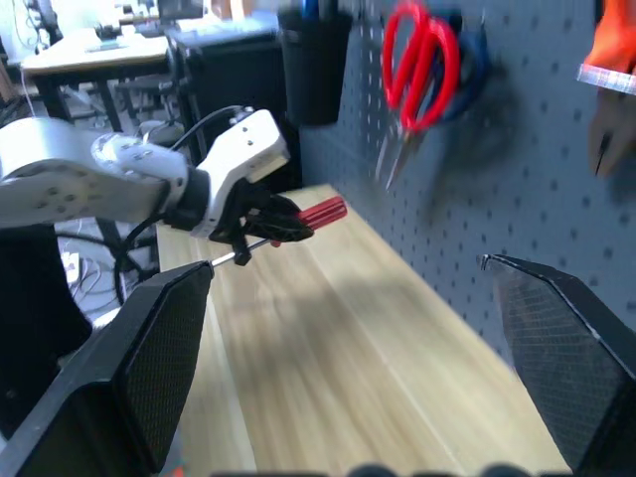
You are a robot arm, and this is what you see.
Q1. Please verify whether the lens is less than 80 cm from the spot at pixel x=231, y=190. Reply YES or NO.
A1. YES

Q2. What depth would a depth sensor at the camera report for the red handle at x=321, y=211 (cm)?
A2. 40.6

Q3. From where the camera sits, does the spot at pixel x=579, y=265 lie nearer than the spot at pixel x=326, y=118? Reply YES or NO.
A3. YES

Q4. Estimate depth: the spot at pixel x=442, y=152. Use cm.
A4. 35.9

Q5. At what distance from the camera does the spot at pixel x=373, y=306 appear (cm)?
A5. 42.1

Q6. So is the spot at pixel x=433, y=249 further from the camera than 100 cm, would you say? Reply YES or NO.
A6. NO

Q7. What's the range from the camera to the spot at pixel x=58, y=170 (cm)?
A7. 26.2

